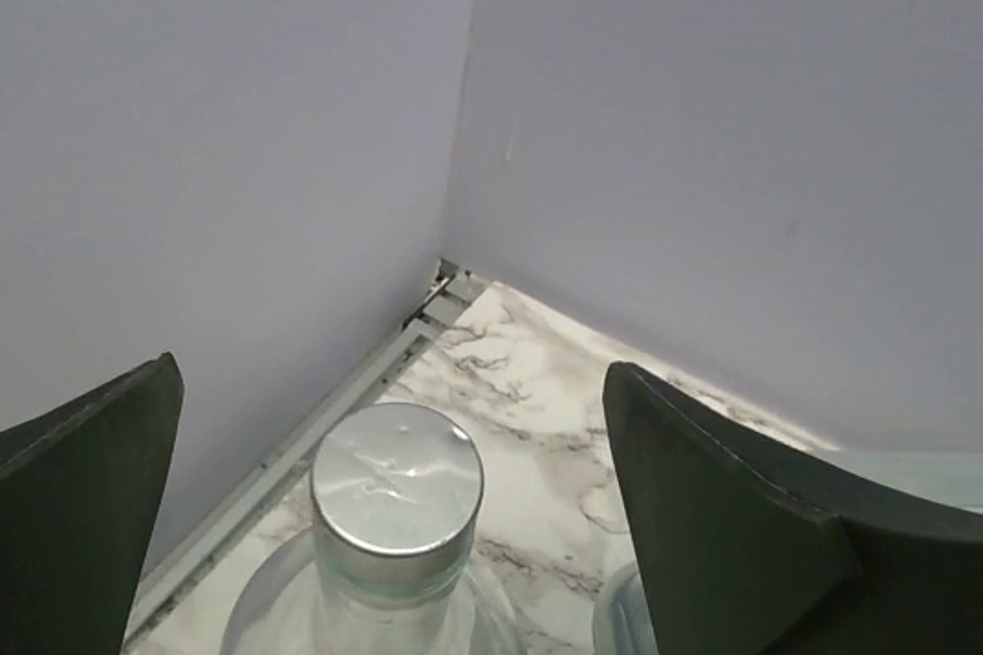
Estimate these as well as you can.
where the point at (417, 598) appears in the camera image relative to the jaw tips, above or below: below
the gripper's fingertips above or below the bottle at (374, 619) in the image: above
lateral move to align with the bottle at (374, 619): 0.3 cm to the left
